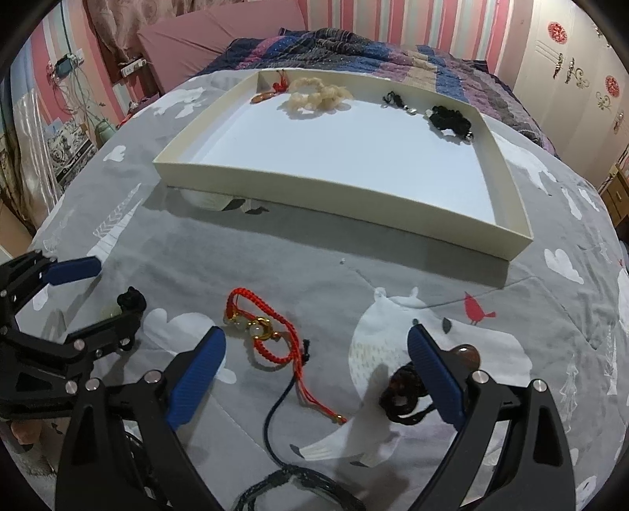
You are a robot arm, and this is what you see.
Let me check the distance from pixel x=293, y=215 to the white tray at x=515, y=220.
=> 19cm
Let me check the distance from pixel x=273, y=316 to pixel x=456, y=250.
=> 14cm
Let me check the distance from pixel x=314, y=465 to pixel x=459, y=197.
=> 24cm
